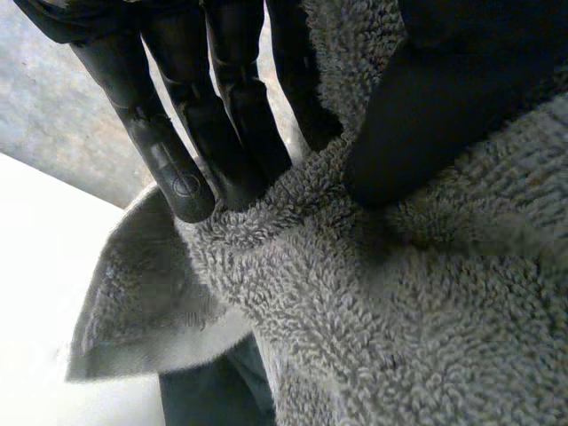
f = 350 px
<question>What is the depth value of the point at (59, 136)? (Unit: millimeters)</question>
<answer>472</answer>
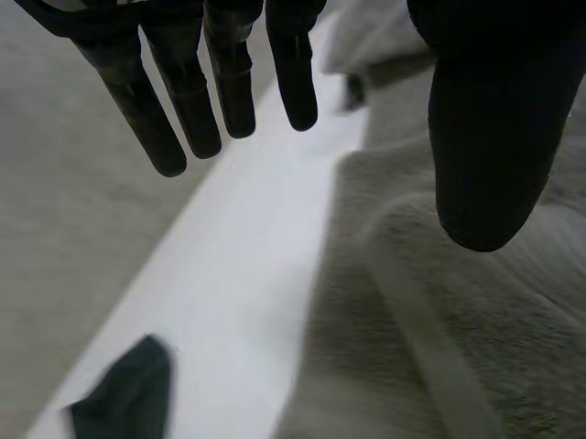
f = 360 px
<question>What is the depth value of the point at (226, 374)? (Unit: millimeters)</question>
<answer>297</answer>
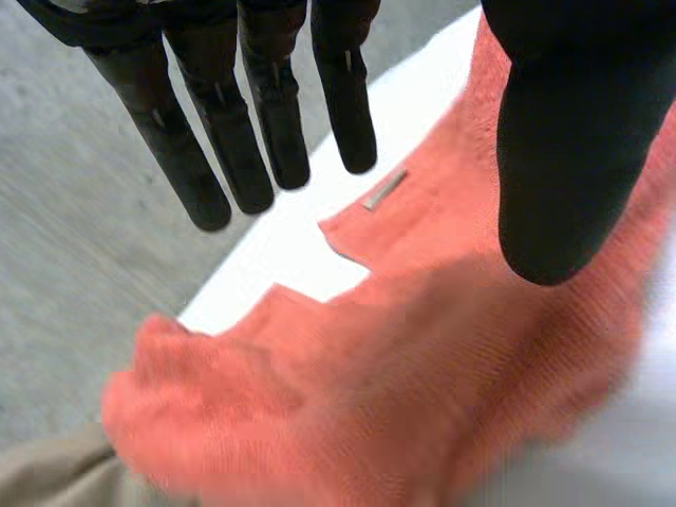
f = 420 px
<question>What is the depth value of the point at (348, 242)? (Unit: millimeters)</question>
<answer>373</answer>
